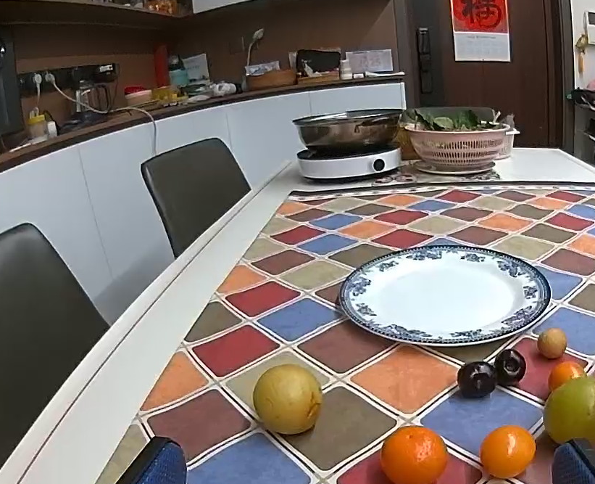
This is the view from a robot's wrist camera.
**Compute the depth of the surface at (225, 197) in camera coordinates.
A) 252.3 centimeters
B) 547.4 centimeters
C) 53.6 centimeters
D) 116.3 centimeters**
D

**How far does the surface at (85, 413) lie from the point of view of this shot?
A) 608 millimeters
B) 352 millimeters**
B

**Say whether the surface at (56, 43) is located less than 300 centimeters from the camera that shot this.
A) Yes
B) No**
A

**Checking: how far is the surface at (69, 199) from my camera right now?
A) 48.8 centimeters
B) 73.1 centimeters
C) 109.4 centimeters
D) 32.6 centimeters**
C

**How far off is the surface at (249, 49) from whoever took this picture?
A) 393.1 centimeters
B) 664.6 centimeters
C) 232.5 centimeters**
C

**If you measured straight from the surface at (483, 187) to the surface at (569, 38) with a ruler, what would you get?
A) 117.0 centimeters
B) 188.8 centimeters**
B

